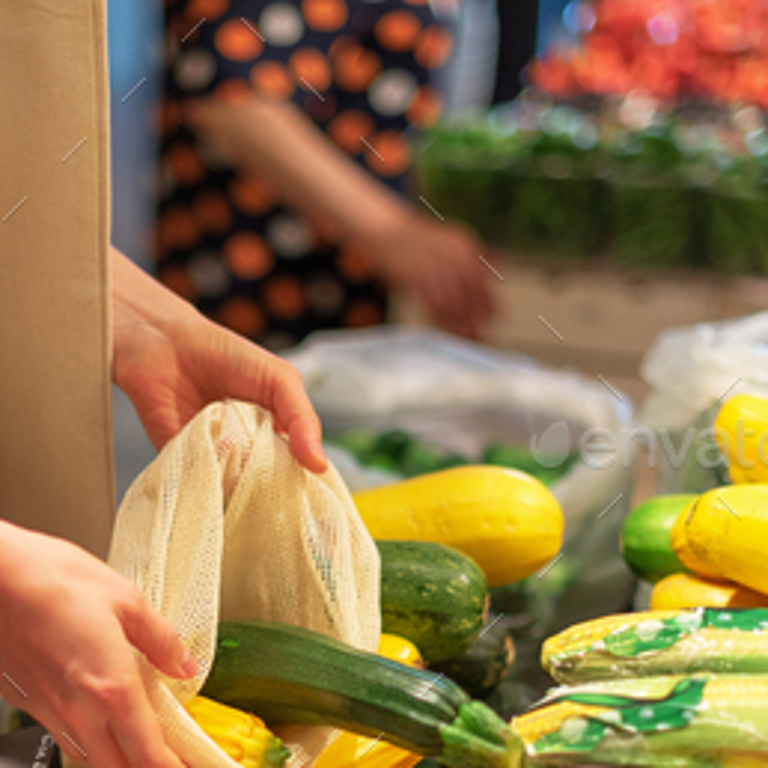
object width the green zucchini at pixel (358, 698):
1.5in
